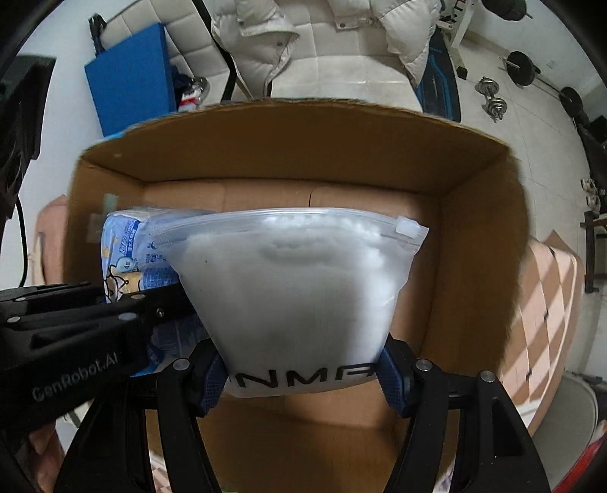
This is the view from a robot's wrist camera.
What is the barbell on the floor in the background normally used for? It is normally used for lifting weights as exercise.
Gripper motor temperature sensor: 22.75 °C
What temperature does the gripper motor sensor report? The gripper motor sensor reports 22.75 °C.
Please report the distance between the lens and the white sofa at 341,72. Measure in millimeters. 461 millimeters
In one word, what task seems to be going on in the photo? Packing
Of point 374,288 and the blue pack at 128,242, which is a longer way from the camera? the blue pack at 128,242
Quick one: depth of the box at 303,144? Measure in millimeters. 121 millimeters
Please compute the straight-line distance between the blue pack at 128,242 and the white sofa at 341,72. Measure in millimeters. 623 millimeters
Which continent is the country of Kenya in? Kenya is in Africa.
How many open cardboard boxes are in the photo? One cardboard box
